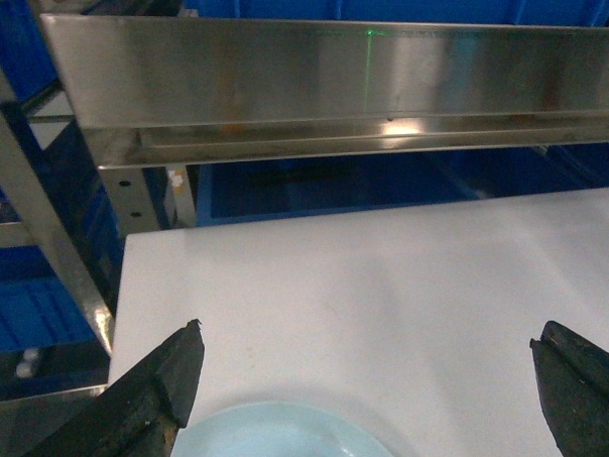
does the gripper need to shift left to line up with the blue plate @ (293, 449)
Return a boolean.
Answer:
True
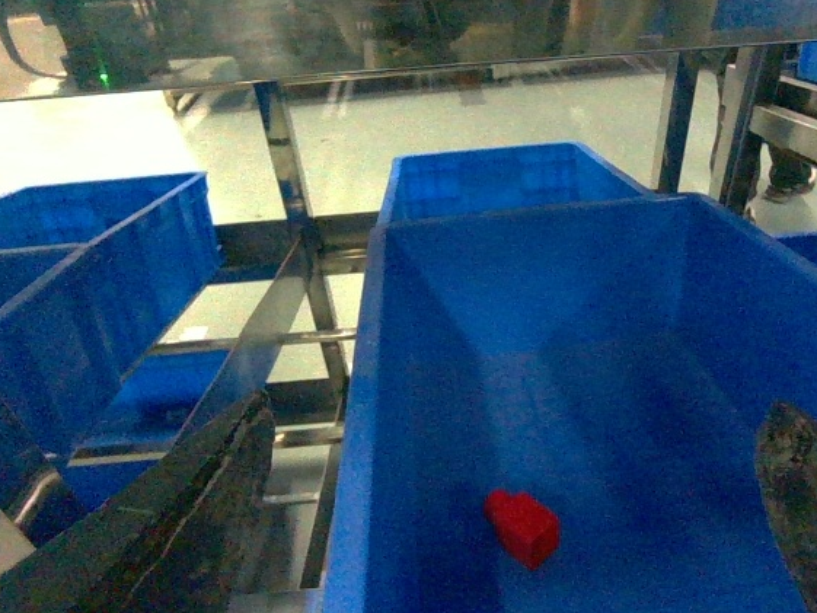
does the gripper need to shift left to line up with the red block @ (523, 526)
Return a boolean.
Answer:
False
